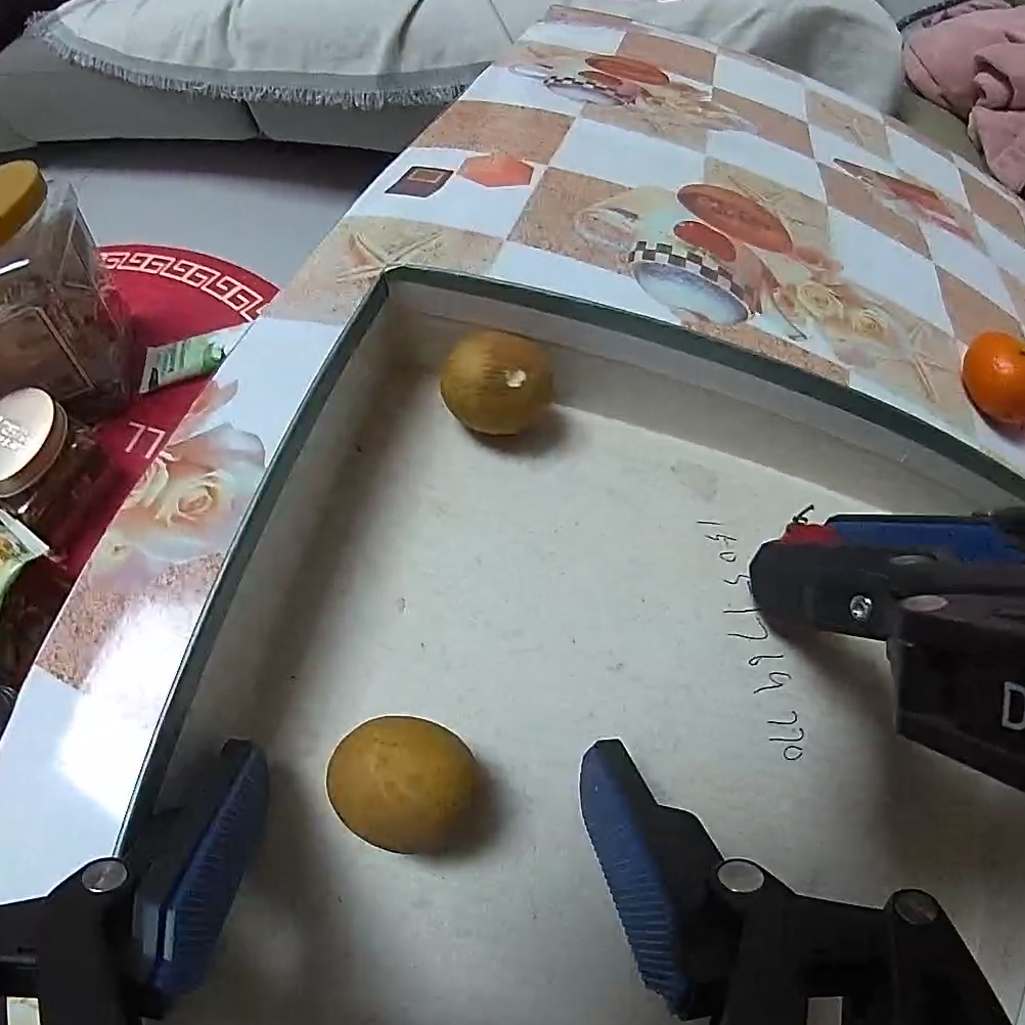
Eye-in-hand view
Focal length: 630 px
With the gripper opened to 0.49 inches, will the small tan round fruit at (397,777) fit between the fingers? Answer: No
From this vantage point, how far off is the small tan round fruit at (397,777) (inches)? Answer: 4.1
